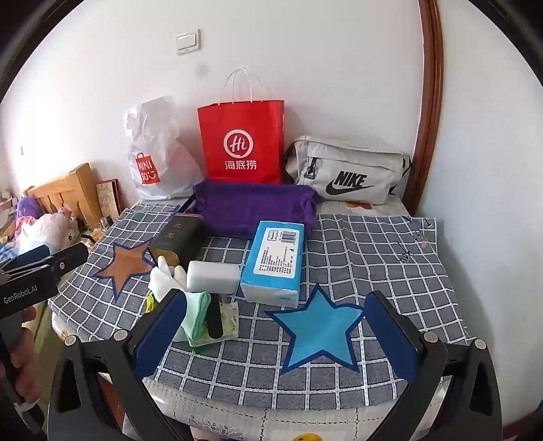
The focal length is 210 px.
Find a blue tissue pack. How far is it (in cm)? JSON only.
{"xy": [270, 274], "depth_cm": 31.5}
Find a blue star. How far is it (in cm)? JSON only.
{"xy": [319, 328], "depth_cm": 29.3}
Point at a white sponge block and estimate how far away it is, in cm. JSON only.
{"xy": [213, 277], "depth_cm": 29.9}
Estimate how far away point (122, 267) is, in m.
0.384
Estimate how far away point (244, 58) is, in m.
0.478
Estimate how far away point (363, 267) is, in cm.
38.3
